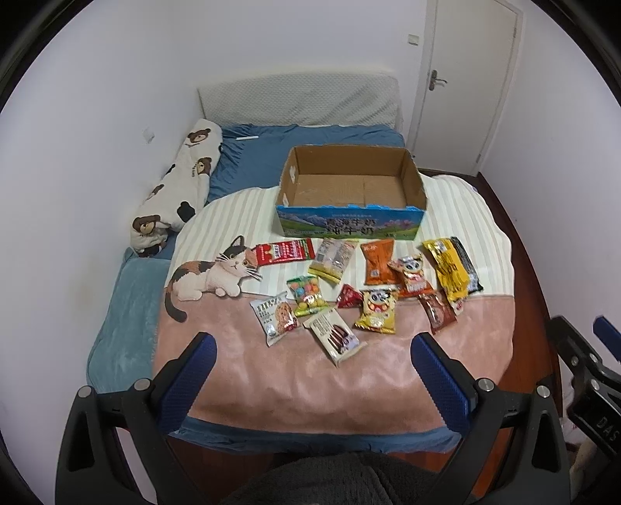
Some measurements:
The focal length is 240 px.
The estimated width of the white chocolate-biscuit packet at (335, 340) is 6.9 cm.
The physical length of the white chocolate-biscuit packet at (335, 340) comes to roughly 11.8 cm.
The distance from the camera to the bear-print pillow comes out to 104.8 cm.
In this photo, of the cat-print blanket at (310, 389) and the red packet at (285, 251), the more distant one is the red packet.
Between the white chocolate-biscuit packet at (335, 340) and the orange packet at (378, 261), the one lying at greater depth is the orange packet.
